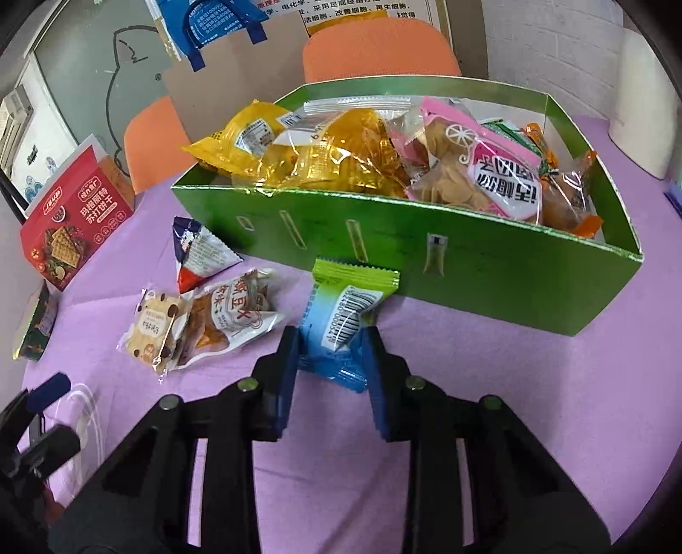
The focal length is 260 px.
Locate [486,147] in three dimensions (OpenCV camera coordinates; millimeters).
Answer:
(70, -54, 93)

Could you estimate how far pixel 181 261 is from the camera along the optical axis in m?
0.175

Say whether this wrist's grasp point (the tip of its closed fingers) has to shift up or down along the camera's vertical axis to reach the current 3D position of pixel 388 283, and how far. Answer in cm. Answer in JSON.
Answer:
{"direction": "up", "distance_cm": 2.9}

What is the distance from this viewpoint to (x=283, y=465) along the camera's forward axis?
3.97 inches

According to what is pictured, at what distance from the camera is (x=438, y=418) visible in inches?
2.41

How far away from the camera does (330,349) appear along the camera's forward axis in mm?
116

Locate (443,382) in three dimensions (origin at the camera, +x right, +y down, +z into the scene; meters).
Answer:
(0.054, 0.055, 0.108)

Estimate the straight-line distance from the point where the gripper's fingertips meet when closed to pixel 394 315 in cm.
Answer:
3.6

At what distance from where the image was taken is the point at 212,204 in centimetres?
15.3

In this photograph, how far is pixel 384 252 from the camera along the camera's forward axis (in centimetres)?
11.8

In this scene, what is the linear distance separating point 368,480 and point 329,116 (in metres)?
0.182

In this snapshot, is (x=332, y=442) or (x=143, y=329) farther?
(x=143, y=329)

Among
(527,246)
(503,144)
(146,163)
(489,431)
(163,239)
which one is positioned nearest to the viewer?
(489,431)

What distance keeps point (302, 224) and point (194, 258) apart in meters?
0.100

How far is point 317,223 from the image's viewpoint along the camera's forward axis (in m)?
0.121

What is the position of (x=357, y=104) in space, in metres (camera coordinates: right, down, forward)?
(0.020, -0.117, 0.161)

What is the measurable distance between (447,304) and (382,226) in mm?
61

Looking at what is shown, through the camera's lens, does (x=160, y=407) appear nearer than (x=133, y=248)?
Yes

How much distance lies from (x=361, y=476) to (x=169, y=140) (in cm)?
92.1

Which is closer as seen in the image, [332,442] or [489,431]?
[489,431]

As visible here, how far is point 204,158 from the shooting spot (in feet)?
0.524

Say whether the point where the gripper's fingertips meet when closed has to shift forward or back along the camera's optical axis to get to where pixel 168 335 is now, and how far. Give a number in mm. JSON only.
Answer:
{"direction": "forward", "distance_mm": 19}

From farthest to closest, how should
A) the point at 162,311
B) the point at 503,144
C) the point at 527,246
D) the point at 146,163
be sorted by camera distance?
the point at 146,163
the point at 162,311
the point at 503,144
the point at 527,246

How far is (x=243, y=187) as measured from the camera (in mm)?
124

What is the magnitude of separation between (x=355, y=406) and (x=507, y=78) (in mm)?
968

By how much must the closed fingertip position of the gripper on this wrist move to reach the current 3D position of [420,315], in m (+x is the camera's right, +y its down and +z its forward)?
(0.048, -0.011, 0.003)

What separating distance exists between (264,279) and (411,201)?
0.321 ft
